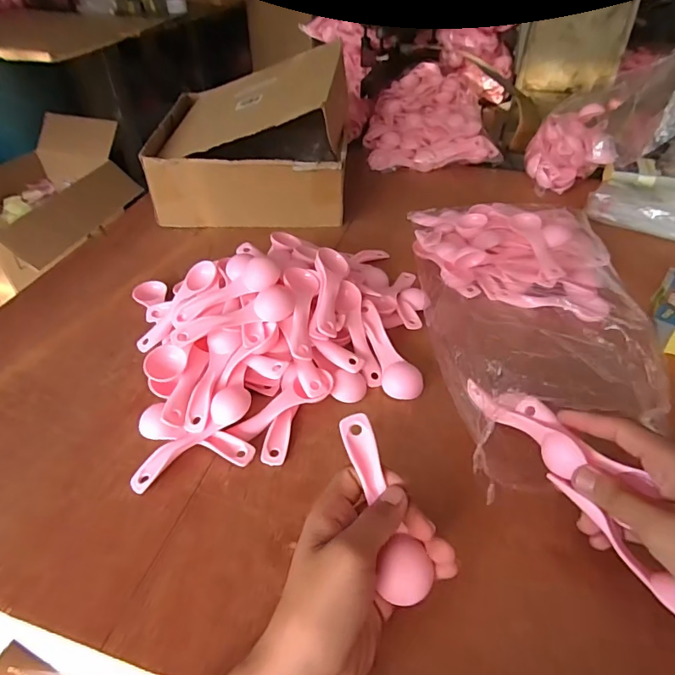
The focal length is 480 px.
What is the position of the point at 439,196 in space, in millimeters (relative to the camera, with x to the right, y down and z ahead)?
(171, -237, 811)

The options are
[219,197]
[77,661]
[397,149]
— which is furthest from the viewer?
[77,661]

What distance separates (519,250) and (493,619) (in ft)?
1.26

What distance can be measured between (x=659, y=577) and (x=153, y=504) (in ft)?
1.09

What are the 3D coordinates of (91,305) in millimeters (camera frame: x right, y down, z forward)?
(-278, -36, 546)

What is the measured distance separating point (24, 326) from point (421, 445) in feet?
1.44

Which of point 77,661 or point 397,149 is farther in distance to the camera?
point 77,661

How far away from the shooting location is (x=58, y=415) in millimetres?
439

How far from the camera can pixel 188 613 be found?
0.31 m

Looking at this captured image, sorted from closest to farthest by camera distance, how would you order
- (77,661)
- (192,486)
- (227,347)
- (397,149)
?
(192,486), (227,347), (397,149), (77,661)

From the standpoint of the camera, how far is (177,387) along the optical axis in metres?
0.42

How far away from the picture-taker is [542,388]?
329 millimetres

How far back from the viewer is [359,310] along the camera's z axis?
47.6 cm

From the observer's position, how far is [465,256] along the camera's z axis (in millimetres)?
533

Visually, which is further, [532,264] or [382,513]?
[532,264]

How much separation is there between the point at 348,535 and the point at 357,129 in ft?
2.74

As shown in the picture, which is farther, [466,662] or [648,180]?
[648,180]

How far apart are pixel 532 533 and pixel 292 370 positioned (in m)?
0.23

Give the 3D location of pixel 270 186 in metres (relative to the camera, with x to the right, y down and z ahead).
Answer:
(-0.088, -0.200, 0.639)

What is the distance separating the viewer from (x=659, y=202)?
26.01 inches

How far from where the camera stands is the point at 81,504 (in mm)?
363

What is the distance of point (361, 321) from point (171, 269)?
0.27m

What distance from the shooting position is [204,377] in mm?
420
